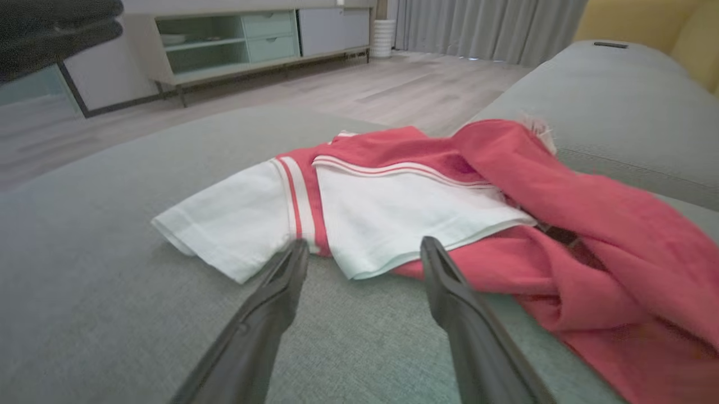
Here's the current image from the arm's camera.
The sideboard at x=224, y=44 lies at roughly 73.1 in from the camera.
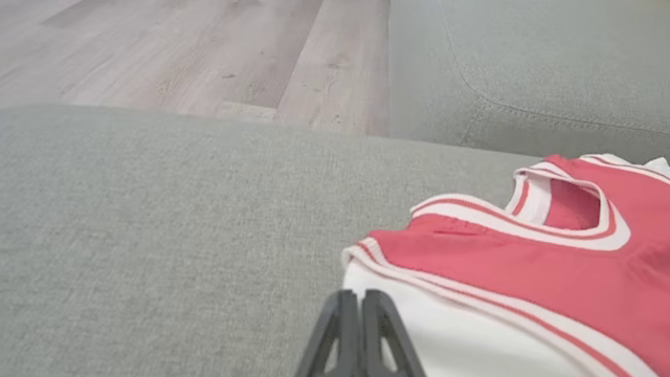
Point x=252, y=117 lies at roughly 45.9 in from the camera.
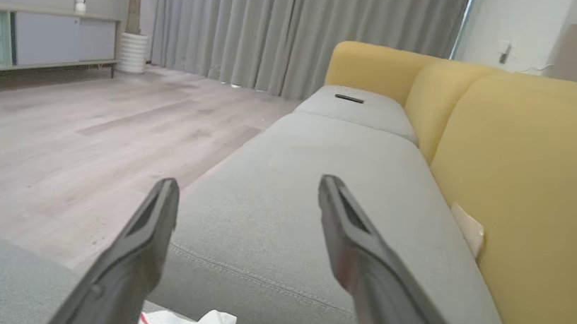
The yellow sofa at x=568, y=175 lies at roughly 22.5 in from the camera.
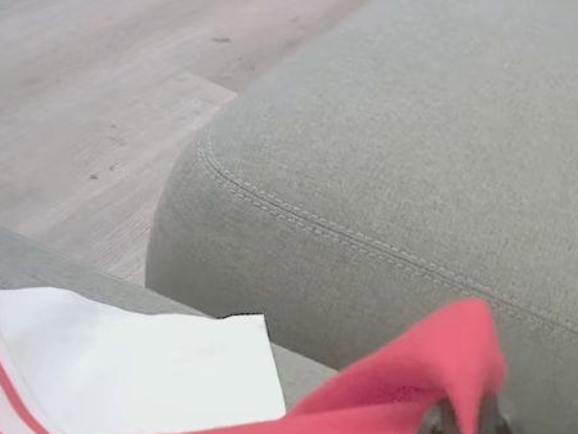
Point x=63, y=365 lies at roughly 10.8 in from the camera.
